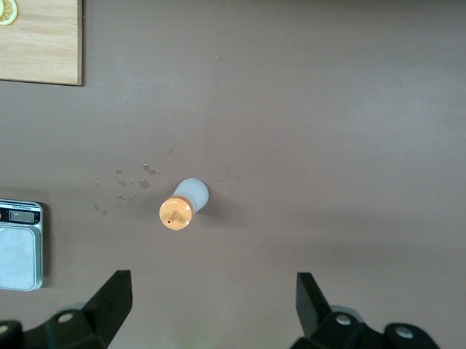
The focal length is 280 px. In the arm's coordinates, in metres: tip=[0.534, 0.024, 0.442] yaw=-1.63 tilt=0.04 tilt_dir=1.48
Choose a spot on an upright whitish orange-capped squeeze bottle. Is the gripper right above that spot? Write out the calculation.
Upright whitish orange-capped squeeze bottle: at (183, 204)
Where the gripper would land: (235, 179)
Offset right in the image ≈ -0.079 m
Offset up in the image ≈ -0.019 m
Image right, in the arm's axes = (cos(yaw), sin(yaw)) = (cos(-1.63), sin(-1.63)) = (-0.059, -0.998)
Image up, in the arm's axes = (-sin(yaw), cos(yaw)) = (0.998, -0.059)
Move = offset right × image right + offset up × image up = -0.079 × (-0.059, -0.998) + (-0.019) × (0.998, -0.059) = (-0.014, 0.080) m
Goal = tip + move = (0.534, 0.024) + (-0.014, 0.080) = (0.520, 0.104) m
Length of the move = √((-0.014)² + 0.080²) = 0.081 m
Lined up (within 0.02 m)? 0.081 ≥ 0.02, so no
